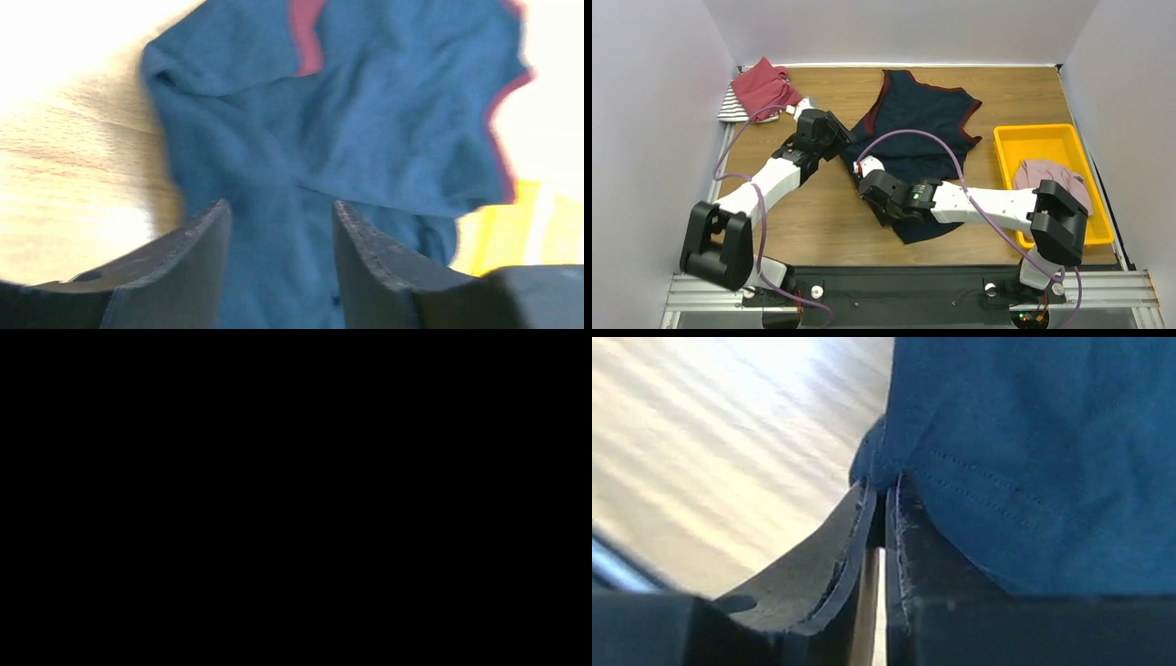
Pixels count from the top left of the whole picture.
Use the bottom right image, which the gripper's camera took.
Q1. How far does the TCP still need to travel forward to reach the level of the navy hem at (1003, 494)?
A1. It's 0.033 metres.

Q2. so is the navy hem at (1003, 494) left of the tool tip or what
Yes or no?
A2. no

